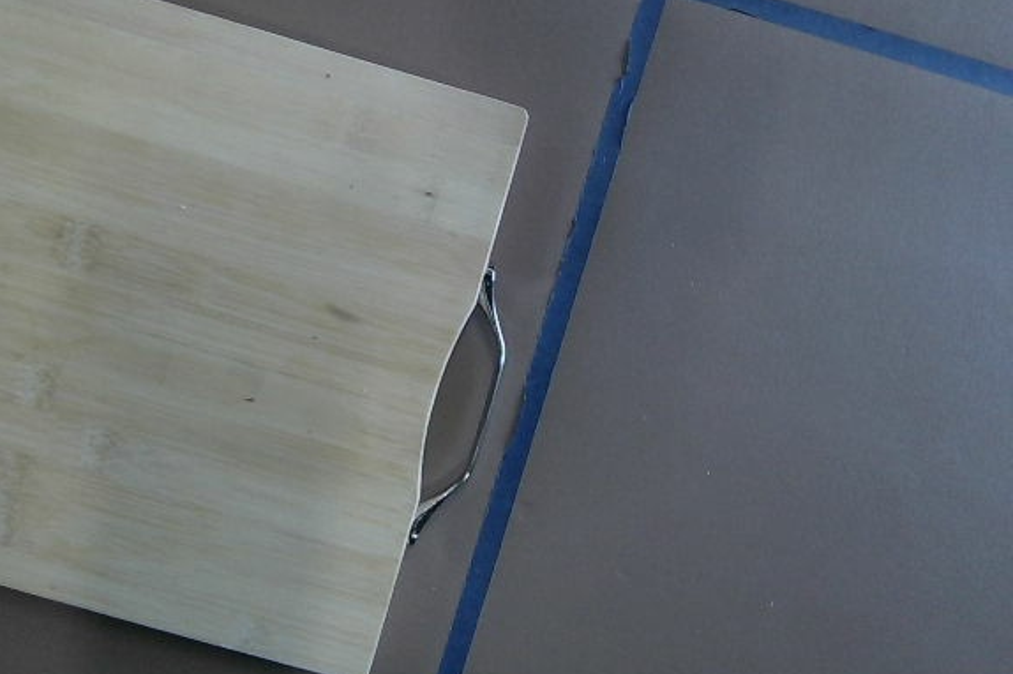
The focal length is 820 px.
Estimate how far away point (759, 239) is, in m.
0.34
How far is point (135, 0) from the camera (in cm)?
32.5
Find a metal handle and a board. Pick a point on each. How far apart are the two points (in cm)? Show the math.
Metal handle: at (486, 302), depth ≈ 33.6 cm
Board: at (187, 240), depth ≈ 32.4 cm
Difference across the image ≈ 12.1 cm
Depth difference = 33.6 - 32.4 = 1.2 cm
Straight-line distance = √(difference across the image² + depth difference²) = √(12.1² + 1.2²) = 12.2 cm
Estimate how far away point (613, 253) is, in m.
0.34
